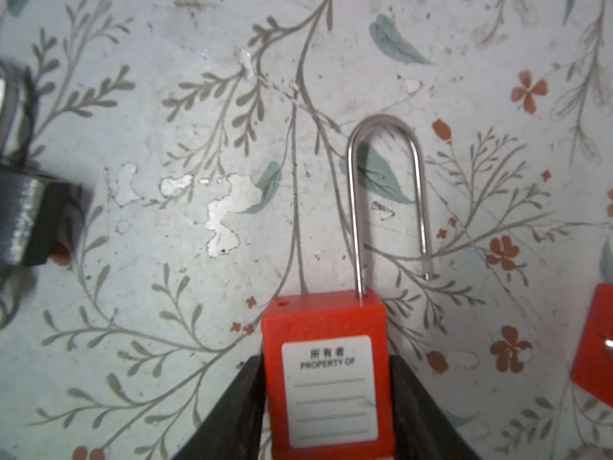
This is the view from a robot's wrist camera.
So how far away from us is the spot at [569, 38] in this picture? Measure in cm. ~8.8 cm
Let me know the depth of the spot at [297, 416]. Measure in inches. ~3.1 in
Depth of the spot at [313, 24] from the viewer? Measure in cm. ~9.3 cm
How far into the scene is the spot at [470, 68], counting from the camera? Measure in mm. ~90 mm
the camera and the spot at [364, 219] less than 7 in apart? yes
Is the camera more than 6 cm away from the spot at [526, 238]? yes
